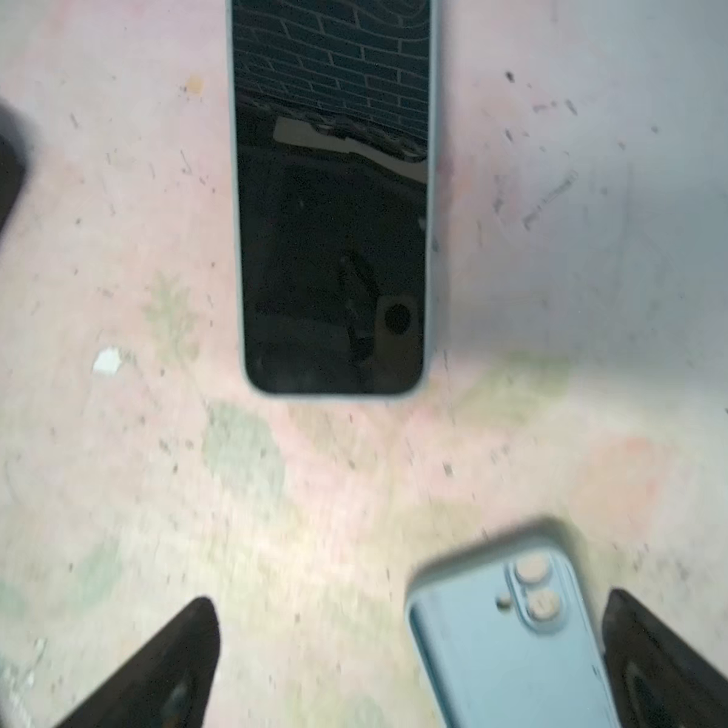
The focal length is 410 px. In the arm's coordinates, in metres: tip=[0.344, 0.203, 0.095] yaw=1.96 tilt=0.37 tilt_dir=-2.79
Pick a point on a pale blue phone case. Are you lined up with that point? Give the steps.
Pale blue phone case: pixel (512, 668)
Where the gripper would land: (395, 485)
Gap right in the image ≈ 0.054 m
Gap up in the image ≈ -0.083 m
Image right, in the arm's axes = (cos(yaw), sin(yaw)) = (cos(1.96), sin(1.96)) = (-0.379, 0.925)
Image up, in the arm's axes = (-sin(yaw), cos(yaw)) = (-0.925, -0.379)
Move = gap right × image right + gap up × image up = 0.054 × (-0.379, 0.925) + (-0.083) × (-0.925, -0.379) = (0.056, 0.081) m
New position = tip + move = (0.344, 0.203) + (0.056, 0.081) = (0.400, 0.284) m
Distance to move = √(0.056² + 0.081²) = 0.098 m
Lined up (within 0.02 m)? 0.098 ≥ 0.02, so no
